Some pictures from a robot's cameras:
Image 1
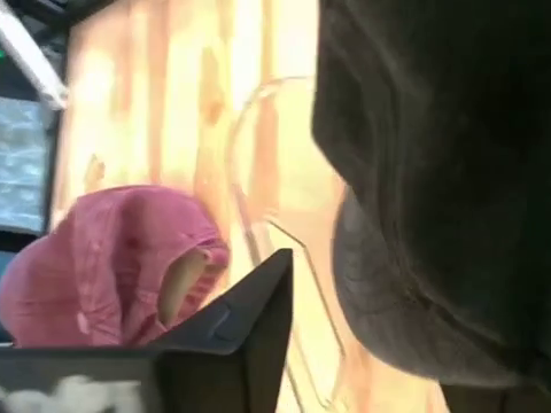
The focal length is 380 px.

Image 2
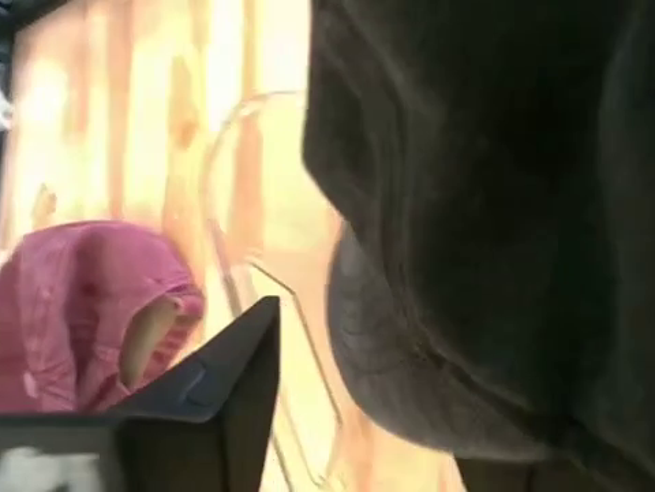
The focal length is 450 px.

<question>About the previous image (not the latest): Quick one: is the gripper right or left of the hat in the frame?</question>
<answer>right</answer>
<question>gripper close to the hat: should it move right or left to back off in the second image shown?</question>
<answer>right</answer>
